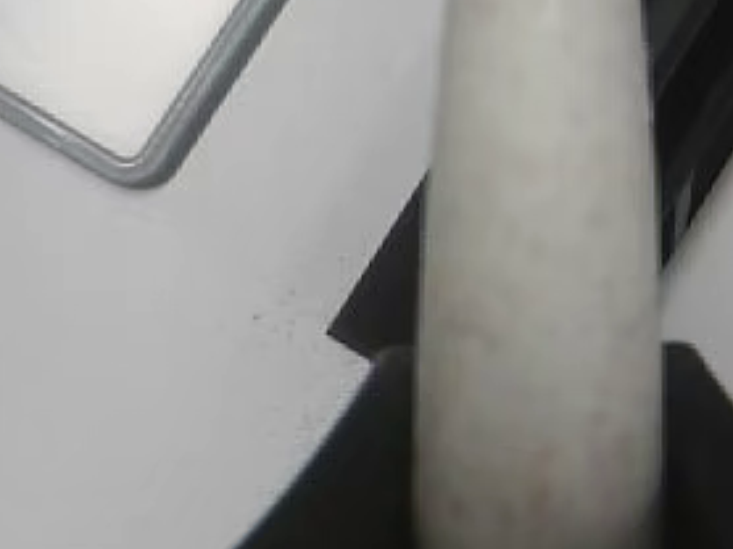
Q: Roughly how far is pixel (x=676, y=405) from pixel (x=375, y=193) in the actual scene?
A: 11.7 inches
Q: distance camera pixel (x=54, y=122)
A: 15.5 inches
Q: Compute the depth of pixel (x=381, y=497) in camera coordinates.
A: 3.6 inches
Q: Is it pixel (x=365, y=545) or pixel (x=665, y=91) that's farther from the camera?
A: pixel (x=665, y=91)
